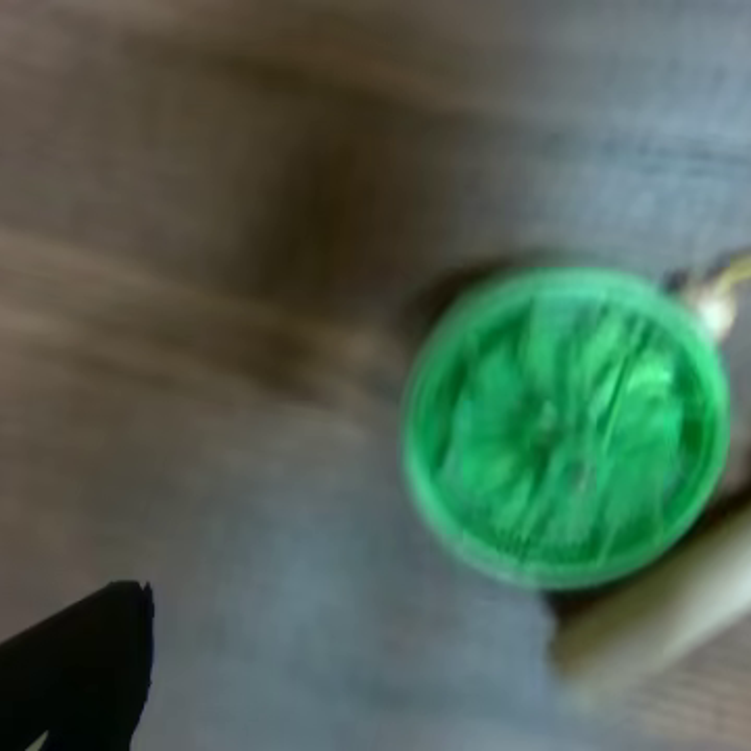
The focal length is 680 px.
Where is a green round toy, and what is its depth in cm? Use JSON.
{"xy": [568, 418], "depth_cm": 10.5}
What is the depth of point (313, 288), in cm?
12.3
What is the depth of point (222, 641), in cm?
14.3
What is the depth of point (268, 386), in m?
0.128
